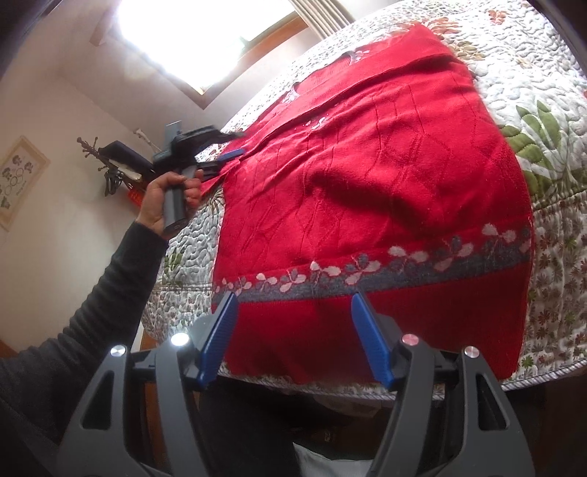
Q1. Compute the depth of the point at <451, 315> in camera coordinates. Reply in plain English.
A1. The point at <451, 315> lies at roughly 137mm from the camera.

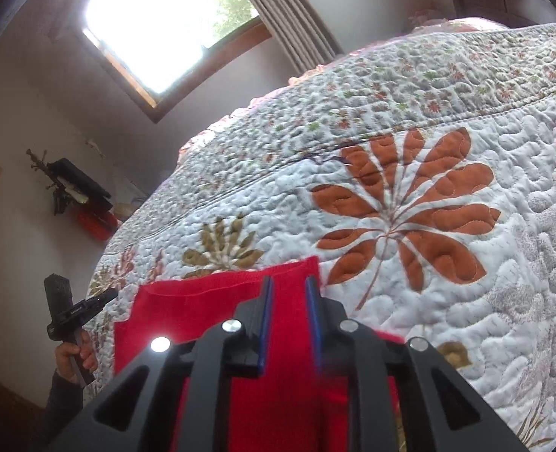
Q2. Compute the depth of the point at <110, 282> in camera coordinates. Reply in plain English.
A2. The point at <110, 282> lies at roughly 494mm from the camera.

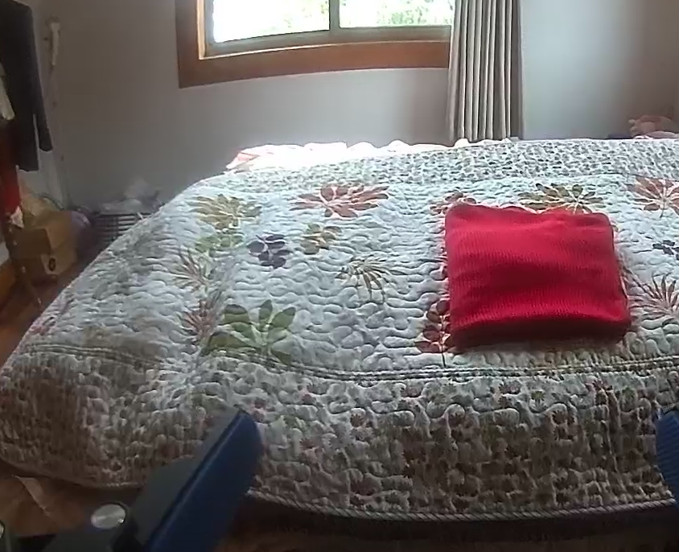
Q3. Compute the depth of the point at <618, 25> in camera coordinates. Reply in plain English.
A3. The point at <618, 25> lies at roughly 2015mm from the camera.

